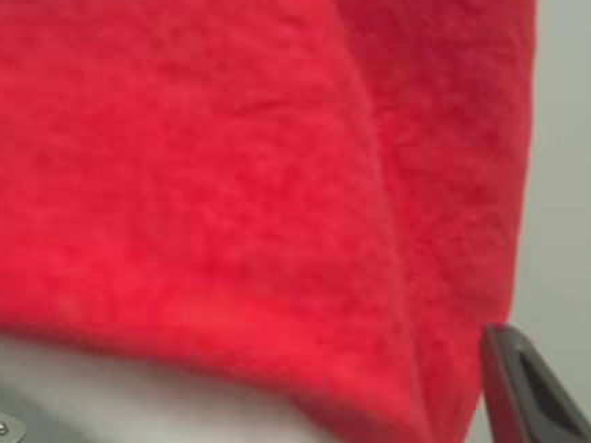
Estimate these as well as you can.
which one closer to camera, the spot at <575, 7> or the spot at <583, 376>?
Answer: The spot at <575, 7> sits closer.
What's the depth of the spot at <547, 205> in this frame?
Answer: The camera is 562 millimetres from the spot at <547, 205>.
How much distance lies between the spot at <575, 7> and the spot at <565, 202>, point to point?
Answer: Estimated: 152 millimetres.
